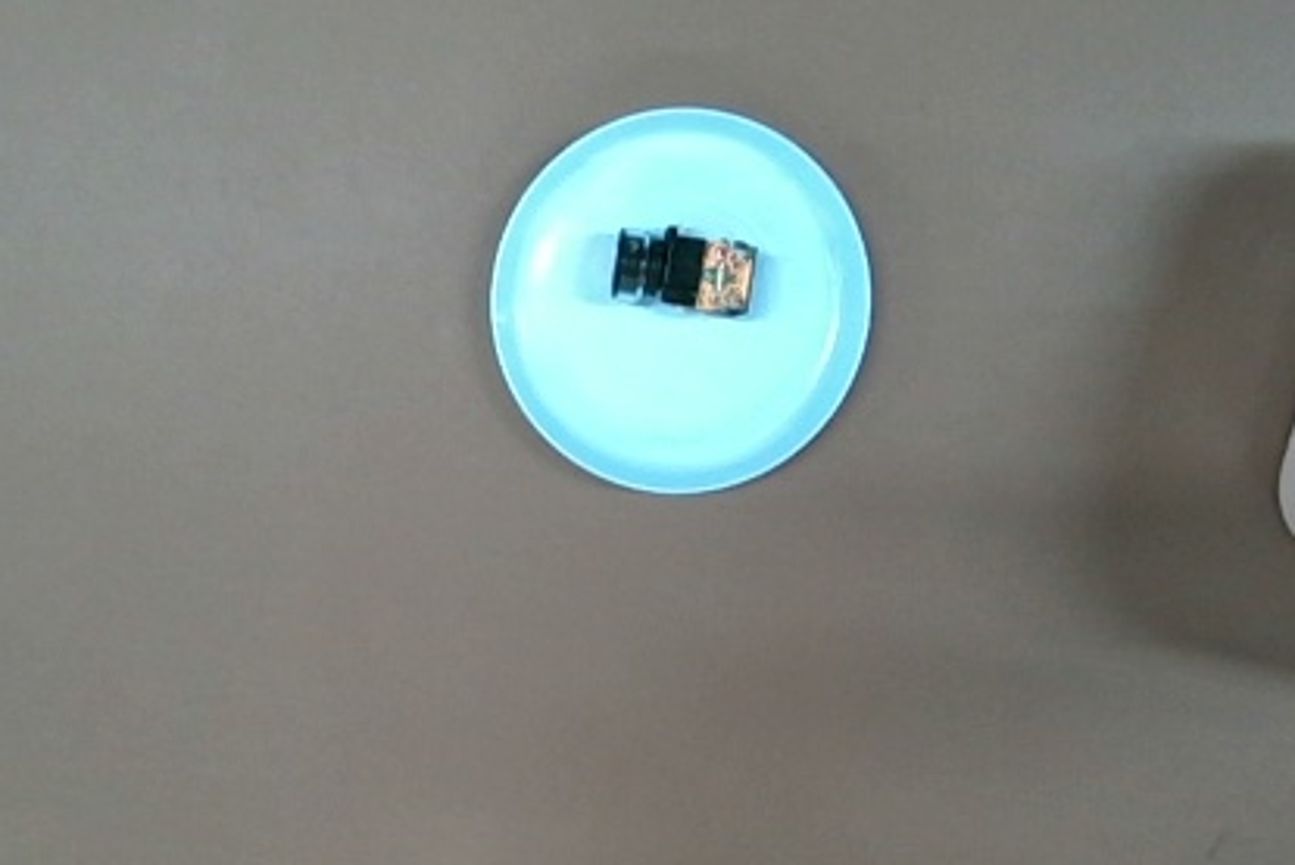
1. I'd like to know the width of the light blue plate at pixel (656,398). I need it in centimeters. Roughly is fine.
19 centimeters
